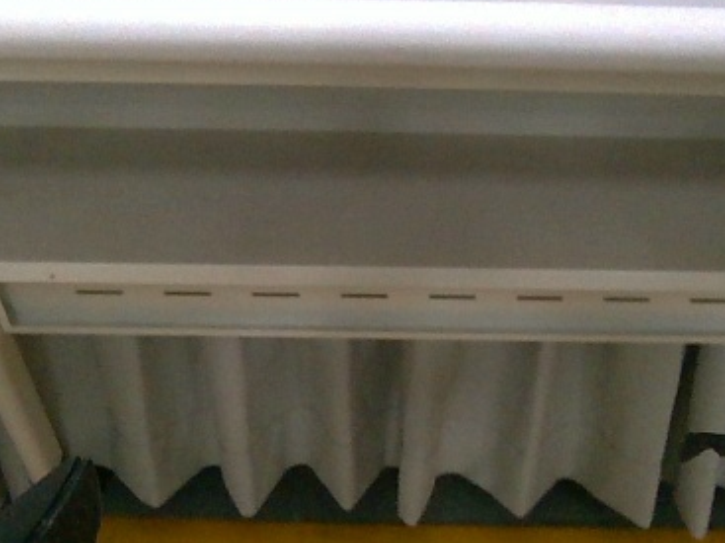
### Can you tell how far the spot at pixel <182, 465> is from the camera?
approx. 95.6 cm

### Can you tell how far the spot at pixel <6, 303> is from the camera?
approx. 64.4 cm

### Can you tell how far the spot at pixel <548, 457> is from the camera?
approx. 95.2 cm

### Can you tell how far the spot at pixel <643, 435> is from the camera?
approx. 88.3 cm

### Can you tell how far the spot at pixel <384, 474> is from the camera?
approx. 97.3 cm

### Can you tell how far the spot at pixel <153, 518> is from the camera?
approx. 91.5 cm

